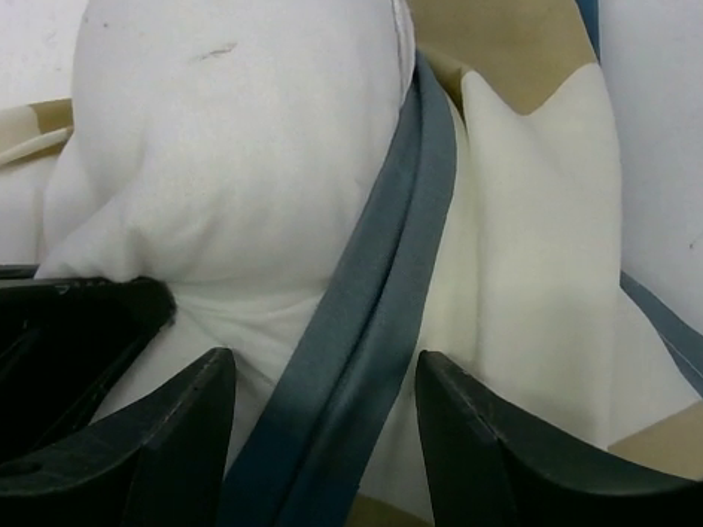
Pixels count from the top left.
distance camera to the point at (395, 463): 14.8 cm.
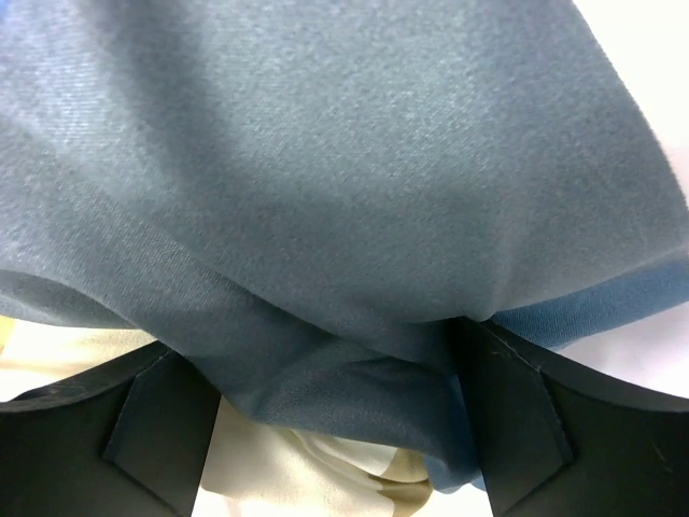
distance camera to the point at (285, 252): 9.1 cm.
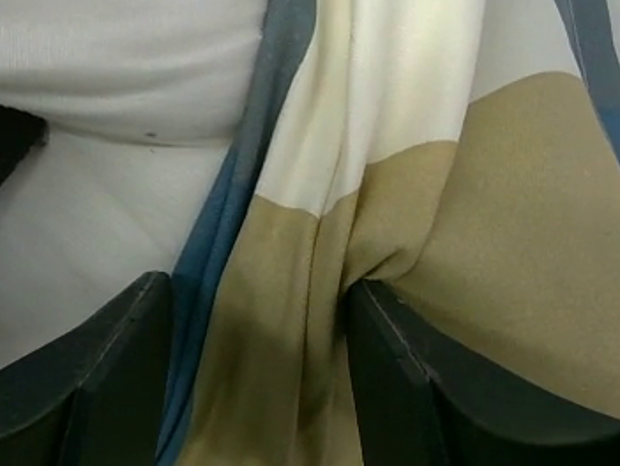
distance camera to the point at (285, 424): 13.3 cm.
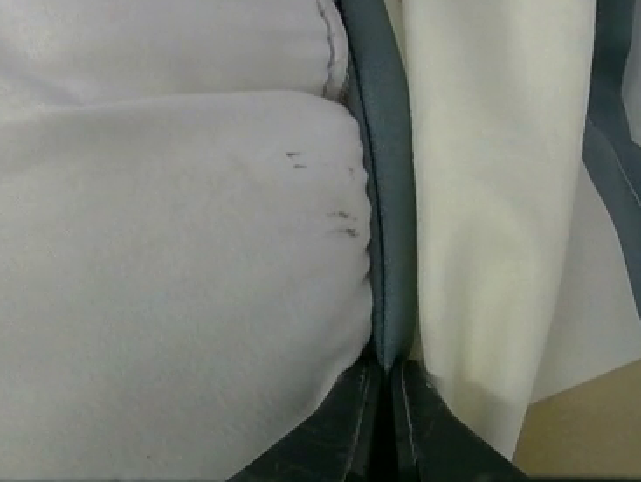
distance camera to the point at (414, 355): 13.6 cm.
